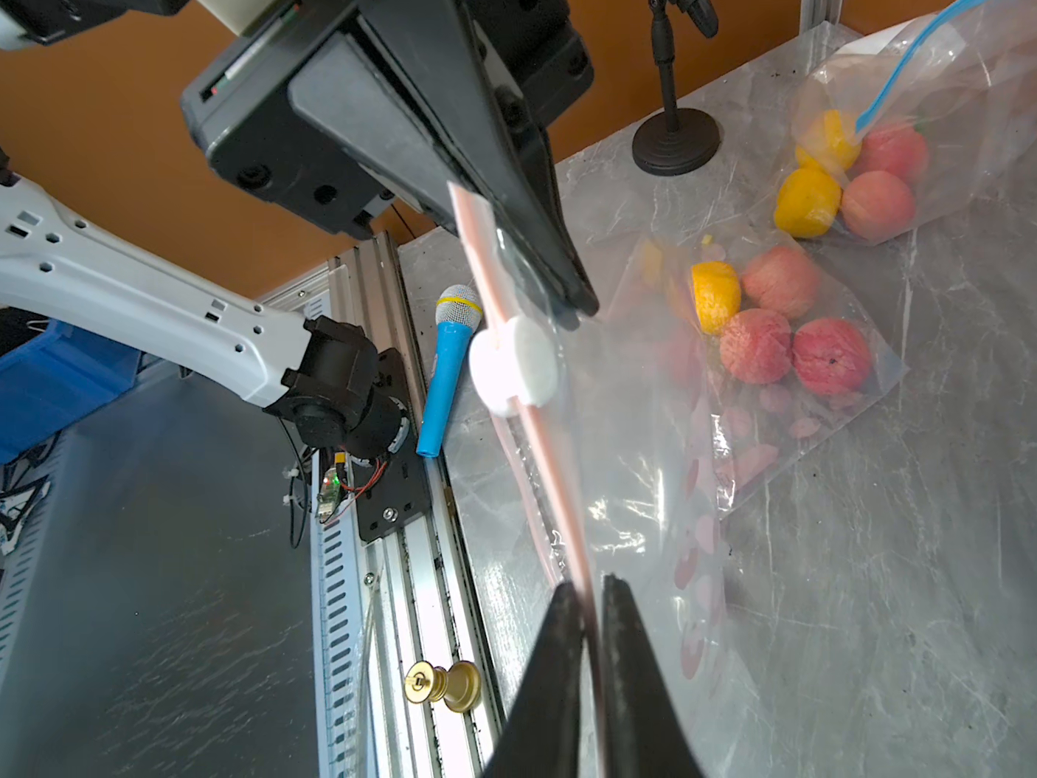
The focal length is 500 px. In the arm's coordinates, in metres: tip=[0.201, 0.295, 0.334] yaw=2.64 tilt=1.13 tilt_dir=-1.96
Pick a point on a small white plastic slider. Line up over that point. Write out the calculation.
Small white plastic slider: pixel (510, 351)
Going straight down, the gripper lands at: (594, 608)
Gap right in the picture ≈ -0.006 m
Gap up in the picture ≈ 0.031 m
Picture right, in the arm's axes = (cos(yaw), sin(yaw)) = (cos(2.64), sin(2.64)) = (-0.877, 0.481)
Picture up, in the arm's axes = (-sin(yaw), cos(yaw)) = (-0.481, -0.877)
Move = gap right × picture right + gap up × picture up = -0.006 × (-0.877, 0.481) + 0.031 × (-0.481, -0.877) = (-0.010, -0.030) m
Target = tip + move = (0.201, 0.295) + (-0.010, -0.030) = (0.191, 0.265) m
Distance to move = √((-0.010)² + (-0.030)²) = 0.032 m
Lined up before moving (within 0.02 m)? 0.032 ≥ 0.02, so no
